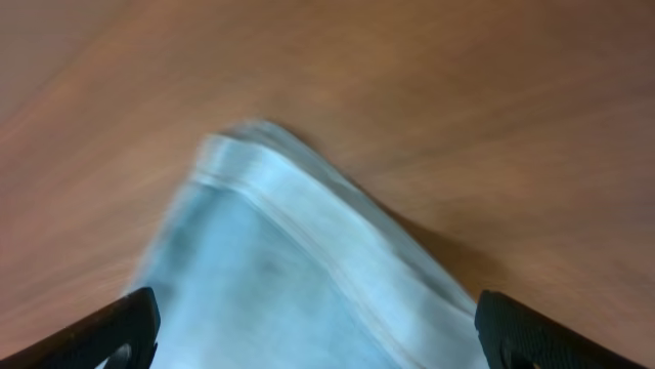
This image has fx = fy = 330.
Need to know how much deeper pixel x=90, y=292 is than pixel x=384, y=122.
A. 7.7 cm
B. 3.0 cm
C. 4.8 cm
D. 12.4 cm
D
